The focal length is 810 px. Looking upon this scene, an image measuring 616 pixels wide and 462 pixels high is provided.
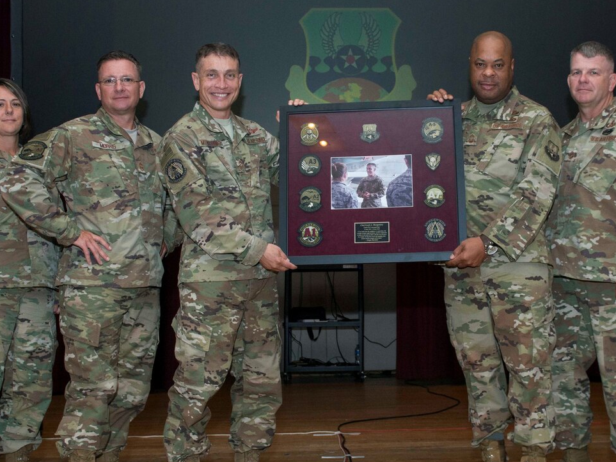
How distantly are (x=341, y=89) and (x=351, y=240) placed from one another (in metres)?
1.48

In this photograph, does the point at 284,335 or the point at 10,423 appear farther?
the point at 284,335

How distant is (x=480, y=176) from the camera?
3.21 m

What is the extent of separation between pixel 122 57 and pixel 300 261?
1.09 metres

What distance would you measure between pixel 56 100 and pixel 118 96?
1.20m

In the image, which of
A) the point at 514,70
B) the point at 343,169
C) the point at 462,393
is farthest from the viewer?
the point at 462,393

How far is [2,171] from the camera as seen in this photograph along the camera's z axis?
3342 mm

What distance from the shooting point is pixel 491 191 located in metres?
3.19

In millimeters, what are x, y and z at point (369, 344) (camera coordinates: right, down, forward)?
(560, 1018, 7362)

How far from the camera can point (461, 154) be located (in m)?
3.09

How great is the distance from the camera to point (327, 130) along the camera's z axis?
318cm

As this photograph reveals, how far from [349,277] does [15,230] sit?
14.1 ft

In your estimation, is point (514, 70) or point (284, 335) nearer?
point (514, 70)

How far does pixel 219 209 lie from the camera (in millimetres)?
3094

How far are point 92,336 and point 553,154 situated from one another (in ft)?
6.16

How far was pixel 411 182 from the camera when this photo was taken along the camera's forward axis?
10.2 feet

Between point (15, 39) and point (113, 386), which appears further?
point (15, 39)

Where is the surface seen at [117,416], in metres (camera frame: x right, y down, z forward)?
(-0.77, 0.75, 3.40)

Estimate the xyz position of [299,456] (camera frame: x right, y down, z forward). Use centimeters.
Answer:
(-4, 113, 416)

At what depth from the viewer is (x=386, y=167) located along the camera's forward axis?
316 centimetres

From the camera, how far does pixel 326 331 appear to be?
7.37 meters

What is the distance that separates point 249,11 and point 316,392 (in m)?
3.17

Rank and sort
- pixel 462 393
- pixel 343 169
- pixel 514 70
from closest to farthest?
pixel 343 169 → pixel 514 70 → pixel 462 393
